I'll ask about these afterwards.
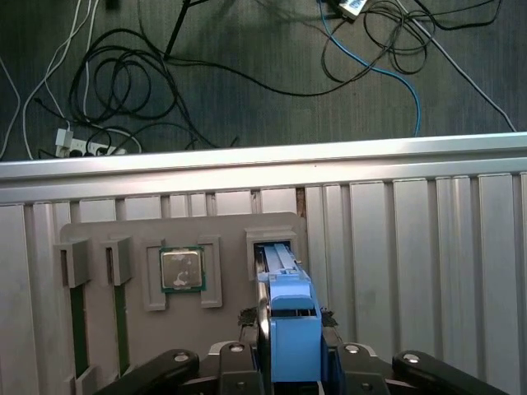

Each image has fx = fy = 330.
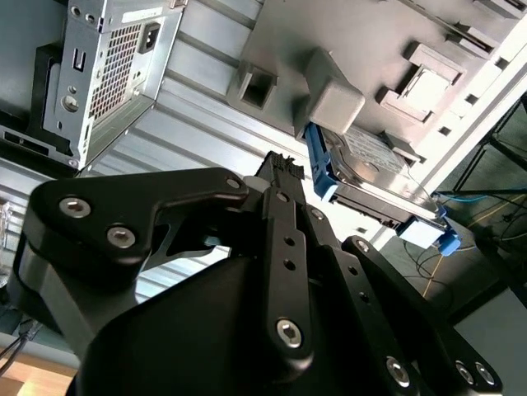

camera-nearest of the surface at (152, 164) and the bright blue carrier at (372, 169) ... The bright blue carrier at (372, 169).
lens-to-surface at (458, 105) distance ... 345 millimeters.
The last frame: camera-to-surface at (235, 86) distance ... 341 millimeters.
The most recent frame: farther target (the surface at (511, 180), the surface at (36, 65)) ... The surface at (511, 180).
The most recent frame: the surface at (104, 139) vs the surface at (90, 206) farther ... The surface at (104, 139).
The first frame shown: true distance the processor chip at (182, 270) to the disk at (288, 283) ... 150 millimeters.
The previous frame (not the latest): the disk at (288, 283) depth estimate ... 142 millimeters.
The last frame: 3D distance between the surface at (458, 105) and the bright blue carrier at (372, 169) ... 171 millimeters.
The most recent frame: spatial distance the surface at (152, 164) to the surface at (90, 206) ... 340 millimeters.
